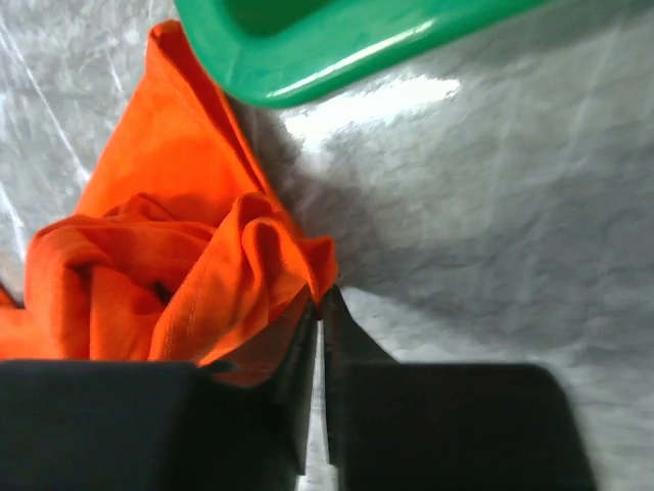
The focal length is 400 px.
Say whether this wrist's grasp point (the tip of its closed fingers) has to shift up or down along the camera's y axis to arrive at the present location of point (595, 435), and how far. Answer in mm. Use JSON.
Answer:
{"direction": "down", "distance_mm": 44}

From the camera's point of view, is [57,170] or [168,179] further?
[57,170]

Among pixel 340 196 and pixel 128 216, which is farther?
pixel 128 216

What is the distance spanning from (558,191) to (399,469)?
10.2cm

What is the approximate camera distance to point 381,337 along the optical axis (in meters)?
0.158

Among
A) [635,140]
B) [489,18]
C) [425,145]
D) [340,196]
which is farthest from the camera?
[340,196]

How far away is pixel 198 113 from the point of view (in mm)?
146

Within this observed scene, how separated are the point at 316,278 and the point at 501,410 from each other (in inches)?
4.22

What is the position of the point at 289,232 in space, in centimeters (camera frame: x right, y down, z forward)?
(-1.6, -0.4, 13.7)

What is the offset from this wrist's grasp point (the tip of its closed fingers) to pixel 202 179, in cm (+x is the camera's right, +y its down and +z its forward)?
(-5.0, -4.5, 1.7)

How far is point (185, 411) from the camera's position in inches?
1.24

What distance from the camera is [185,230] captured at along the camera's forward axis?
0.165 m

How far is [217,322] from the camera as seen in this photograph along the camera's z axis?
0.134m

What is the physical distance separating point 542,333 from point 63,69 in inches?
9.42

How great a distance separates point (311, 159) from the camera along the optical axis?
144 mm

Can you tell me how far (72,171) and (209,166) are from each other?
117 millimetres

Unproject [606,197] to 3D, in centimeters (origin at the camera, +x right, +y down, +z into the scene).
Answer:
(7.1, -1.2, 10.3)

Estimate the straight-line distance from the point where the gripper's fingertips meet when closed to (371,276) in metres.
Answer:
0.020

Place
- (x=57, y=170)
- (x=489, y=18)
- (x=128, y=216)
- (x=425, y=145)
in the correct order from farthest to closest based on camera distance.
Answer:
(x=57, y=170), (x=128, y=216), (x=425, y=145), (x=489, y=18)

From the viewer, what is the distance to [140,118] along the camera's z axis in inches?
6.75

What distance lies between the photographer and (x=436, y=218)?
129 mm

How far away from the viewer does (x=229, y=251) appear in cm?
13.6

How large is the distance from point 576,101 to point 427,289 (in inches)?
2.82

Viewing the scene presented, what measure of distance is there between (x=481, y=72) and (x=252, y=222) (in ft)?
0.269

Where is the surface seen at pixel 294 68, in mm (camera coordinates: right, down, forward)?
(-7, -28, 65)

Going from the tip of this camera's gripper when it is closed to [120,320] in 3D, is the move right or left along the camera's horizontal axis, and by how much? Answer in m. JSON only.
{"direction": "left", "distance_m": 0.072}

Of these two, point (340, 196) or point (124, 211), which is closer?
point (340, 196)
